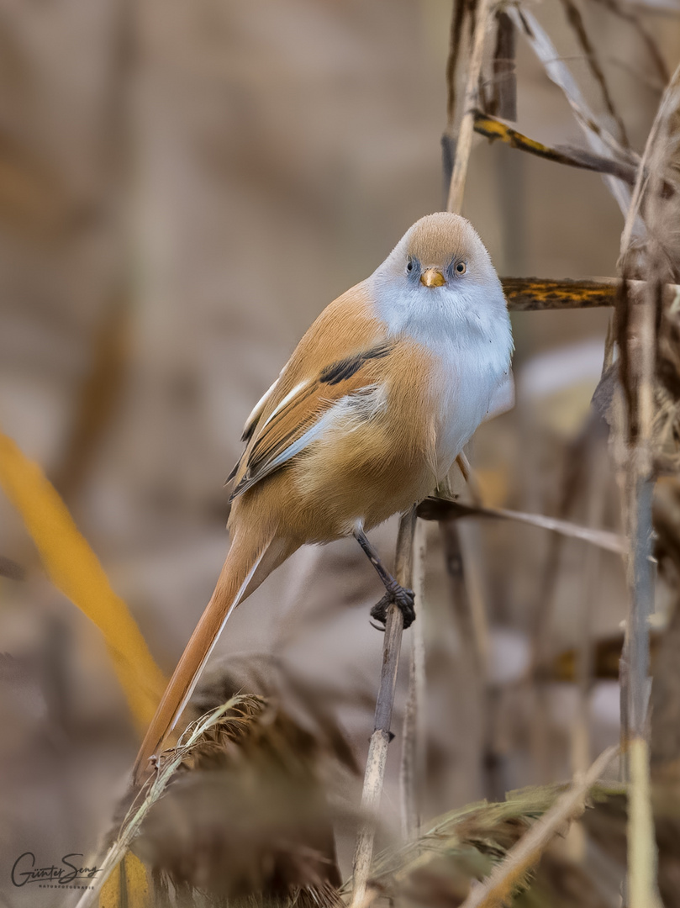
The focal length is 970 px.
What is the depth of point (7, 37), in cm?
26.6
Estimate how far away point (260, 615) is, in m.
0.230
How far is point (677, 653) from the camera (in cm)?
22.8
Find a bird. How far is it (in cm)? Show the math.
Position in the image: (362, 424)
Endpoints: (135, 770), (480, 243)
Size in the image = √((480 − 135)² + (770 − 243)²) = 630 px
Physical size ≈ 14.2 cm
Distance = focal length × physical size ÷ size in the image = 970 × 14.2 ÷ 630 = 21.9 cm
